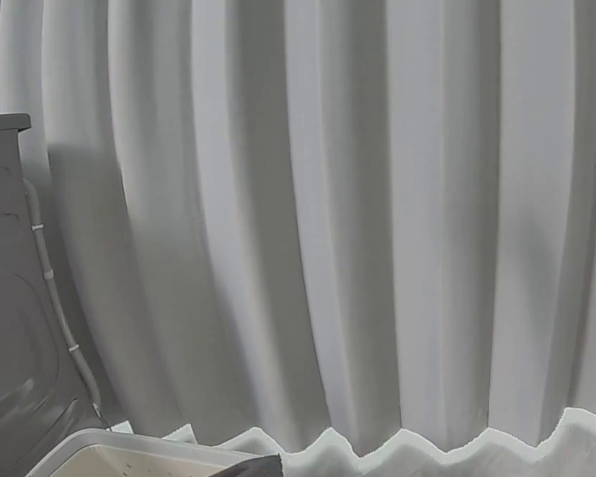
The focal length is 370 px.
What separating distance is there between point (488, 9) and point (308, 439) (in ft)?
3.183

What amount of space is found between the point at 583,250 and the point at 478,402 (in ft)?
1.327

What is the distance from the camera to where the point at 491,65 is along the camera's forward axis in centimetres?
56.3

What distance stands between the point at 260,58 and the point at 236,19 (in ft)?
0.262

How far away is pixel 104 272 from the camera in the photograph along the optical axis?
2.890 ft

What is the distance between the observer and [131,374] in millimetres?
921

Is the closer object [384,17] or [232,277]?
[384,17]

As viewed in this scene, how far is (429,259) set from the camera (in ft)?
2.120

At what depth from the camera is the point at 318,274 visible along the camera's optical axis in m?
0.733

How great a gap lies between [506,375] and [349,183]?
51.5 cm

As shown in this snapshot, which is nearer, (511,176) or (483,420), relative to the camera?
(511,176)

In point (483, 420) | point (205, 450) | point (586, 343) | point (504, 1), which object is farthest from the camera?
point (483, 420)

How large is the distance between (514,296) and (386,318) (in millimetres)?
262

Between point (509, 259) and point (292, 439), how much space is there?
63.6cm

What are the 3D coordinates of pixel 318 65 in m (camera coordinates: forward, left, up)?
(0.606, -0.021, 0.281)

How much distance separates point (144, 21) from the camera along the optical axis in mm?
717

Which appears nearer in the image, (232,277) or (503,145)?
(503,145)

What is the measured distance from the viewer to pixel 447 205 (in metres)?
0.596

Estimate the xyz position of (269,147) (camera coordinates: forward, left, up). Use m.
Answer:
(0.711, 0.056, 0.165)

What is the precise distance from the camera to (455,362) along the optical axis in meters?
0.666

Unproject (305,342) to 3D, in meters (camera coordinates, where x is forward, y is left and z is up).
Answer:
(0.806, -0.010, -0.220)

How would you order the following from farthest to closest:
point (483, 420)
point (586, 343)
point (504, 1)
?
point (483, 420)
point (586, 343)
point (504, 1)

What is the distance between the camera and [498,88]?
57.9cm
